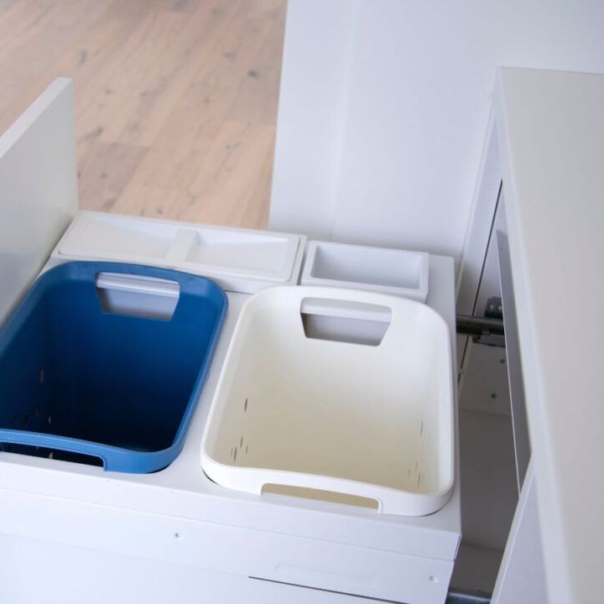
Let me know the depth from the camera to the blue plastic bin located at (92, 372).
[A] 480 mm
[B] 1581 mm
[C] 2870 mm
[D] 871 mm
B
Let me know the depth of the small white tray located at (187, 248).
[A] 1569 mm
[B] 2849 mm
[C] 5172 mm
A
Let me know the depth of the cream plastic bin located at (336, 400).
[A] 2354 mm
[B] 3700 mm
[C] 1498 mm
C
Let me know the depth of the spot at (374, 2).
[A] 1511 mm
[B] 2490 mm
A
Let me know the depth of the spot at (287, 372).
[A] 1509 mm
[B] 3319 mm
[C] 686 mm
A
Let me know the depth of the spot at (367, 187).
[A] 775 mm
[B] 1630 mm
B
